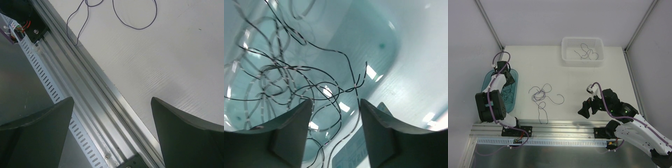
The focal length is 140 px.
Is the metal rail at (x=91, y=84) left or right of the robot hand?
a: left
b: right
a
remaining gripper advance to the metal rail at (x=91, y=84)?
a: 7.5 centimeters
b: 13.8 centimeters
b
